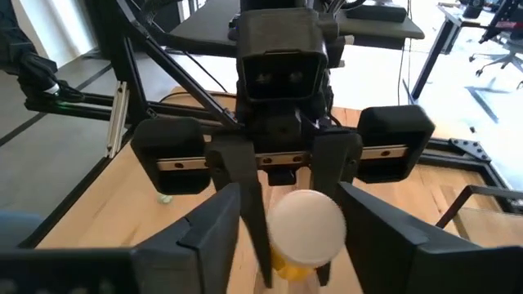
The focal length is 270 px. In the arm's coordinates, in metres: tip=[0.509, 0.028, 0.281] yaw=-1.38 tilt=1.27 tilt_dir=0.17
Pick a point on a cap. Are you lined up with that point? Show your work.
Cap: at (306, 224)
Going straight down, the gripper lands: below the picture
Error right in the picture ≈ 0.002 m
Error up in the picture ≈ -0.020 m, ignoring height (the point only appears above the landing spot because of the viewpoint)
Picture right, in the arm's axes = (cos(yaw), sin(yaw)) = (cos(-1.38), sin(-1.38)) = (0.190, -0.982)
Picture up, in the arm's axes = (-sin(yaw), cos(yaw)) = (0.982, 0.190)
Move = error right × picture right + error up × picture up = 0.002 × (0.190, -0.982) + (-0.020) × (0.982, 0.190) = (-0.019, -0.006) m
Goal = tip + move = (0.509, 0.028) + (-0.019, -0.006) = (0.490, 0.022) m
Length of the move = √((-0.019)² + (-0.006)²) = 0.01992 m
Lined up (within 0.02 m)? 0.01992 < 0.02, so yes
